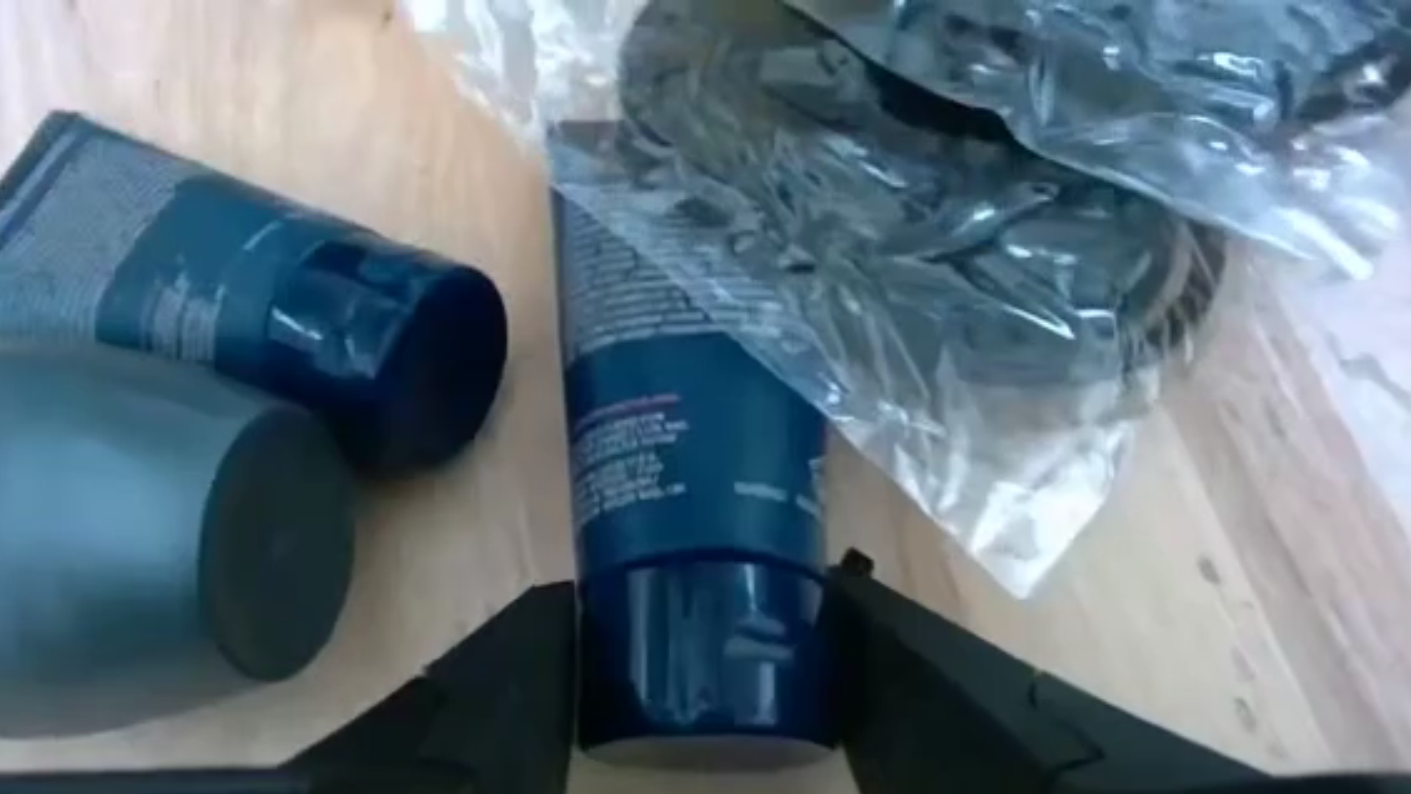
(1) Longest visible extent of the dark blue tube seen at (x=695, y=435), in centimetres? No need to be exact.
Solution: 6 centimeters.
(2) Jaw opening for the dark blue tube seen at (x=695, y=435), in centimetres? No need to be exact.
Solution: 3 centimeters.
(3) what is distance of the grey roll-on bottle seen at (x=83, y=525) to the camera
I need it in centimetres. No need to be exact.
Solution: 8 centimeters.
